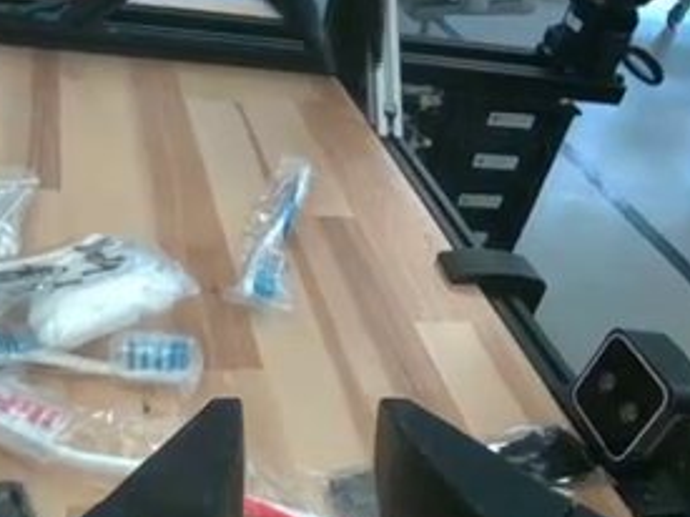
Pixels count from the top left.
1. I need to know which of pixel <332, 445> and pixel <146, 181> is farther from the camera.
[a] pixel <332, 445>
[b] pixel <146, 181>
[b] pixel <146, 181>
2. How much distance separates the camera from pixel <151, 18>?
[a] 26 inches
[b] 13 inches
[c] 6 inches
[a] 26 inches
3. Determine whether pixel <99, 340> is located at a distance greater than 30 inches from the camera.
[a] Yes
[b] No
[b] No
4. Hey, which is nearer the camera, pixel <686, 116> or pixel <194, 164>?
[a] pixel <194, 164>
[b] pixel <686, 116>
[a] pixel <194, 164>
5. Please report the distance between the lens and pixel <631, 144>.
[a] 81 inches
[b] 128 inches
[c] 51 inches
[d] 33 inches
[b] 128 inches
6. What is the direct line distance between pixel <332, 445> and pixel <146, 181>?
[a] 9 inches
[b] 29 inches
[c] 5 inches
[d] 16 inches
[a] 9 inches
